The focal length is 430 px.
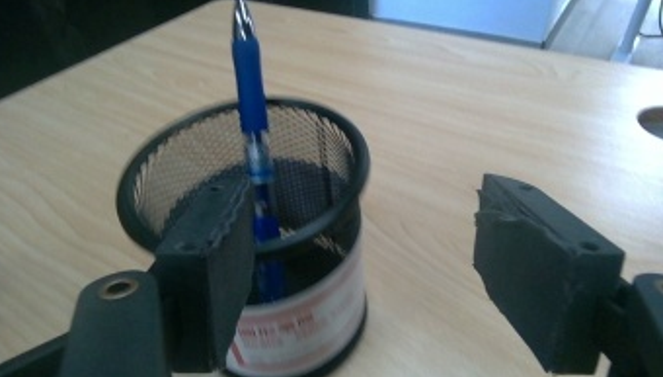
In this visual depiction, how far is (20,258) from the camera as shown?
0.261 metres

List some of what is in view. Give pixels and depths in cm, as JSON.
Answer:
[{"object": "pen", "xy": [250, 124], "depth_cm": 13.2}]

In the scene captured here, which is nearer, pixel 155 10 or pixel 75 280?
pixel 75 280

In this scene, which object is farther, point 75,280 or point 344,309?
point 75,280

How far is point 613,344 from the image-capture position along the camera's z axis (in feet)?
0.223

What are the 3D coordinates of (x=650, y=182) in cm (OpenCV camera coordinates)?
(19.9, -0.4, 26.4)

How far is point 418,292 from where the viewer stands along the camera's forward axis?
8.68 inches

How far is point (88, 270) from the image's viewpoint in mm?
249

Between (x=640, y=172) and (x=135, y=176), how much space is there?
294mm

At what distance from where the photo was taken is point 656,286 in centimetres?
6.4

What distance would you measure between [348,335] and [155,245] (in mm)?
94

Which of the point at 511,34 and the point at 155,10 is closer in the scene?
the point at 155,10

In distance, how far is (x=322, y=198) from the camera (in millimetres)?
202

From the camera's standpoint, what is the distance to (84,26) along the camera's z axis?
42.92 inches

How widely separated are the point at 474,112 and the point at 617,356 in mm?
292

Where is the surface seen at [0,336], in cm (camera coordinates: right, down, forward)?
(-17.4, 7.8, 22.2)

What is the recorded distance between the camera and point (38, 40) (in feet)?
3.324

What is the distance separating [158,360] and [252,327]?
10.6 centimetres
